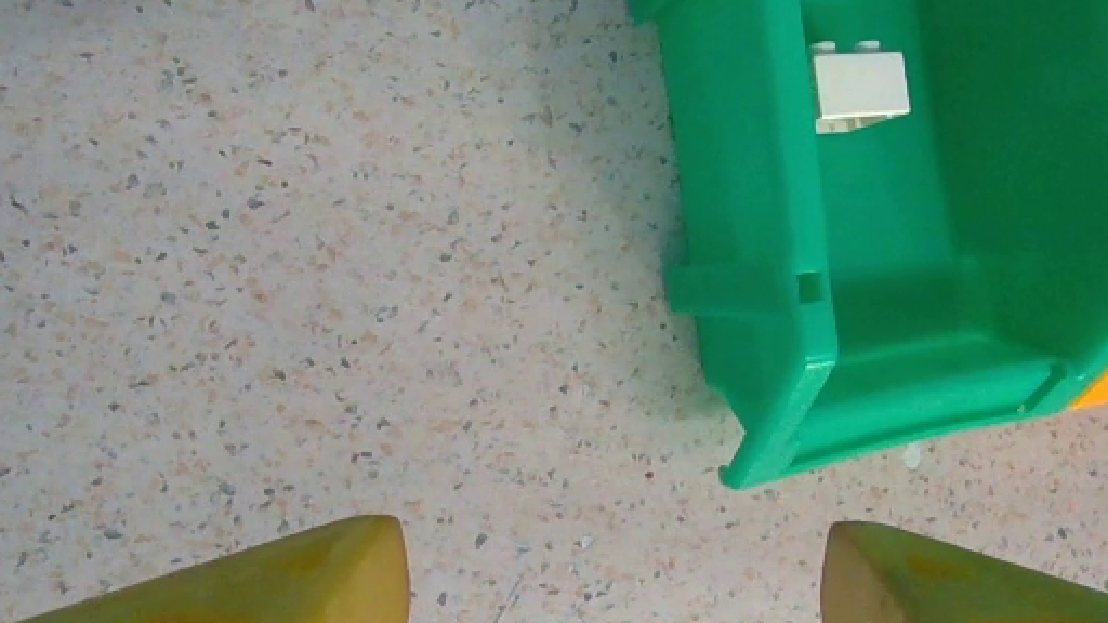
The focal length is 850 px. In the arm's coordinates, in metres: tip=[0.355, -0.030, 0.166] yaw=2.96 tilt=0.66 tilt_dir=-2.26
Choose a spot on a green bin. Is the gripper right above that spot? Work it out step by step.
Green bin: at (743, 171)
Where the gripper would land: (426, 423)
Offset right in the image ~ 0.074 m
Offset up in the image ~ 0.067 m
Image right, in the arm's axes = (cos(yaw), sin(yaw)) = (cos(2.96), sin(2.96)) = (-0.984, 0.181)
Image up, in the arm's axes = (-sin(yaw), cos(yaw)) = (-0.181, -0.984)
Move = offset right * image right + offset up * image up = 0.074 * (-0.984, 0.181) + 0.067 * (-0.181, -0.984) = (-0.085, -0.053) m
Goal = tip + move = (0.355, -0.030) + (-0.085, -0.053) = (0.270, -0.083) m
Distance to move = sqrt((-0.085)**2 + (-0.053)**2) = 0.100 m
Lined up (within 0.02 m)? 0.100 >= 0.02, so no
